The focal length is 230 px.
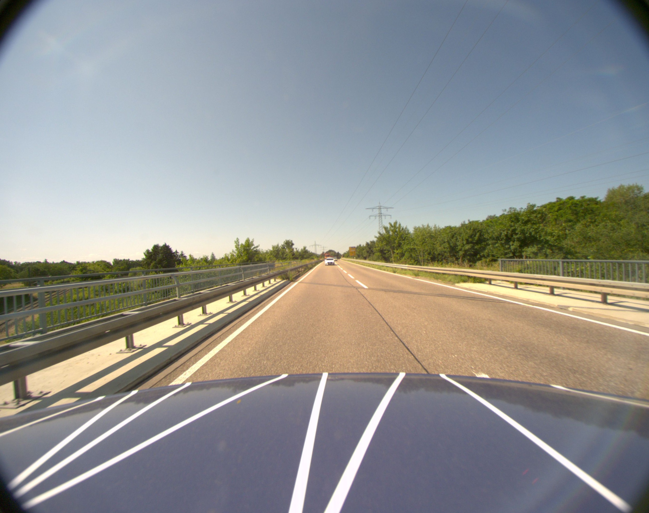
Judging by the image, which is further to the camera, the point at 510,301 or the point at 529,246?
the point at 529,246

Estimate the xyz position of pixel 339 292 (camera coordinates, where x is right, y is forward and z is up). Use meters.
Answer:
(0.65, 11.05, -1.63)

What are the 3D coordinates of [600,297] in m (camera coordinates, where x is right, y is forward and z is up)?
(6.67, 5.52, -0.94)

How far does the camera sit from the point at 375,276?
66.7ft

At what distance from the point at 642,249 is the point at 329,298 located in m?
21.0

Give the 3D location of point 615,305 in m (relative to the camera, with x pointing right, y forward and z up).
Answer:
(7.96, 6.27, -1.28)

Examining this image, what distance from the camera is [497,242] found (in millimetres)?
17233

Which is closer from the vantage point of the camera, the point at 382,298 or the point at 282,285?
the point at 382,298

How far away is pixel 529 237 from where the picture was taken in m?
15.0

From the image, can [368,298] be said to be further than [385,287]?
No

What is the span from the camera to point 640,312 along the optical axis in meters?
5.53

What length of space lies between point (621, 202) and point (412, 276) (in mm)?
82722

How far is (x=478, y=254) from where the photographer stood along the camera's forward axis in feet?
92.0

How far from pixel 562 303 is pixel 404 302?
4.52 metres

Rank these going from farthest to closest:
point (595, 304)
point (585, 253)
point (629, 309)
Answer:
point (585, 253) → point (595, 304) → point (629, 309)

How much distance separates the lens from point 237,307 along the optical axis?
24.9 feet

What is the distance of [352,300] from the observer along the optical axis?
29.1ft

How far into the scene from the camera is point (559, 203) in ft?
127

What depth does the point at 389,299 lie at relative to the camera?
8876 mm

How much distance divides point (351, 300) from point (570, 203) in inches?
1776

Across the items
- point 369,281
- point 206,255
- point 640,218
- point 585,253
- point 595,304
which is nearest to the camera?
point 595,304

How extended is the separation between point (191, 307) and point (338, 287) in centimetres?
919

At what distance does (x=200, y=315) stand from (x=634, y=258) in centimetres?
2493
